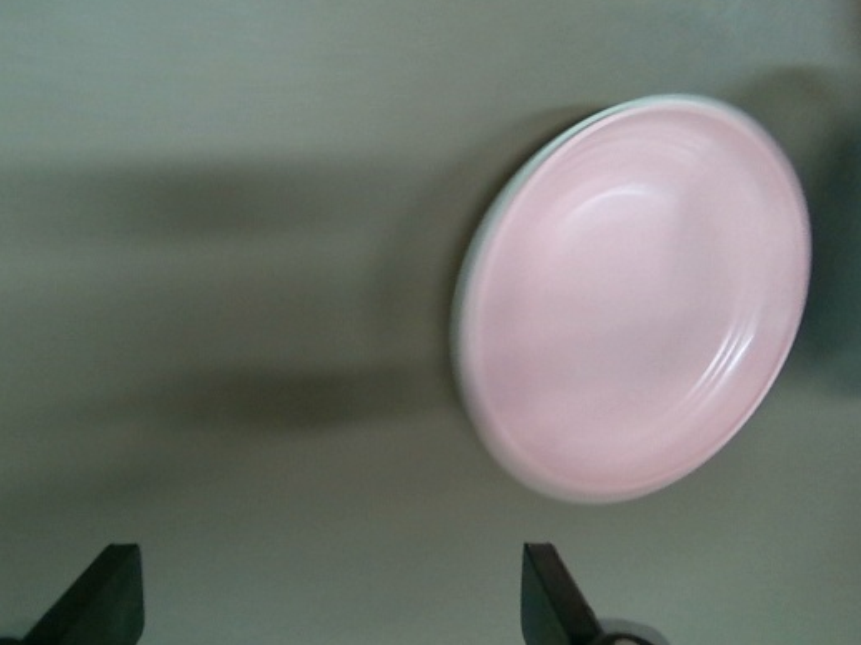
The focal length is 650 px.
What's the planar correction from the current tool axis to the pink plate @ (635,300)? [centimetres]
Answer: It's 14.3 centimetres right and 5.5 centimetres up.
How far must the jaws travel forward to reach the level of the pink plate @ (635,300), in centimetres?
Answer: 16.8 centimetres from the fingertips.
